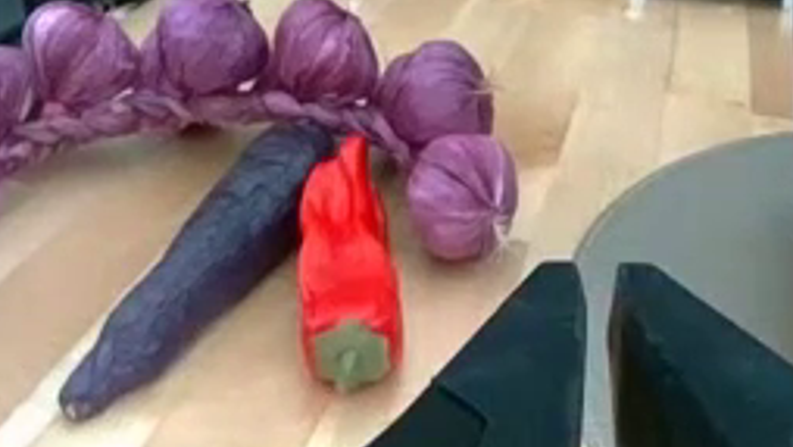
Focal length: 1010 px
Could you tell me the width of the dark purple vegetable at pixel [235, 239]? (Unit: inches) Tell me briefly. The dark purple vegetable at pixel [235, 239] is roughly 1.3 inches across.
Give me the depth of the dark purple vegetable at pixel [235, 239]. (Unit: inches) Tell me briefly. The camera sees the dark purple vegetable at pixel [235, 239] at a depth of 15.7 inches.
